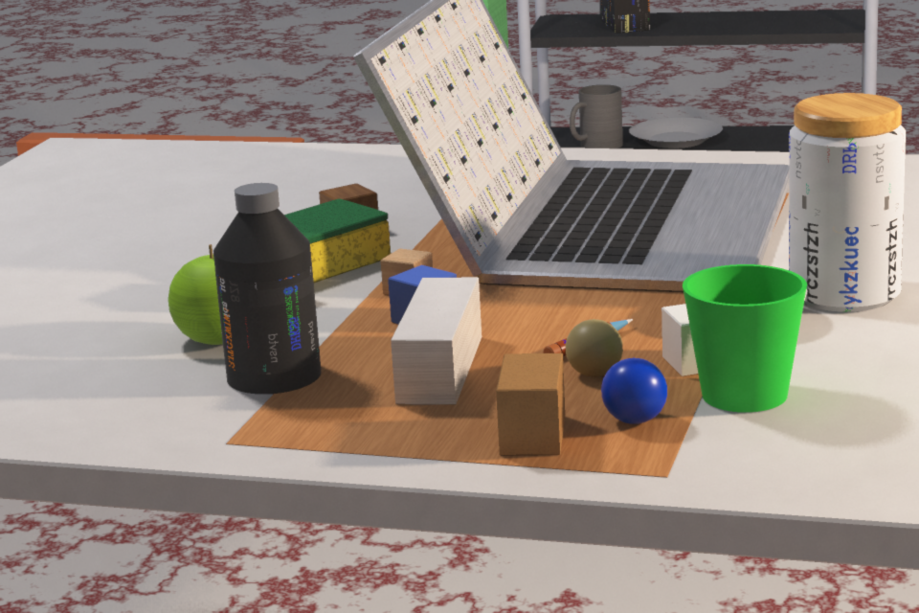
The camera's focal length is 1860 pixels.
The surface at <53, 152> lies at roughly 1.94 meters from the camera.
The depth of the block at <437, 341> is 1.24 meters.
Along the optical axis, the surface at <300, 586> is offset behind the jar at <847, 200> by 1.03 meters.
